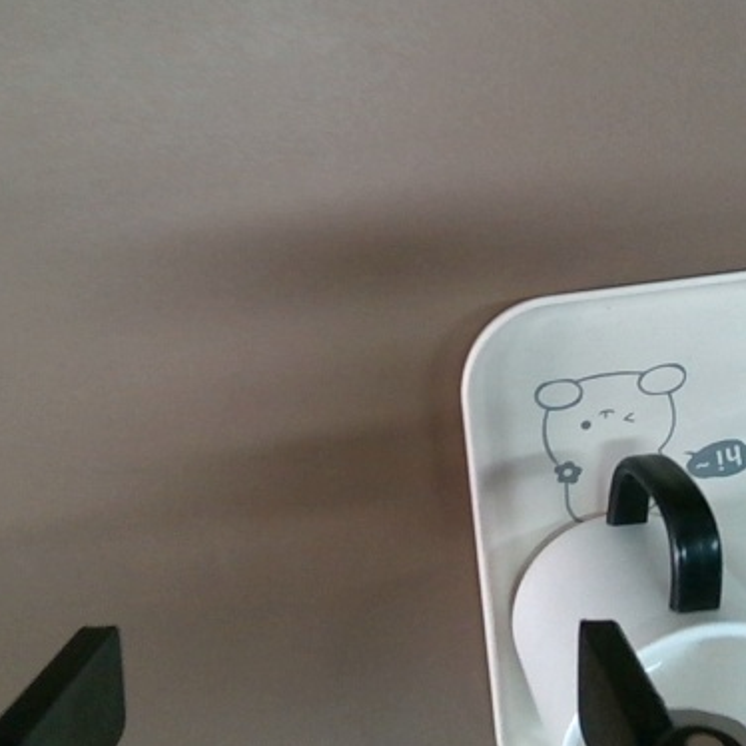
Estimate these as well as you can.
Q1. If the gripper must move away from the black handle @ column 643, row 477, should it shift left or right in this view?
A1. left

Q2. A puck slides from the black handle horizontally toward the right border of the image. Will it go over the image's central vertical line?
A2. no

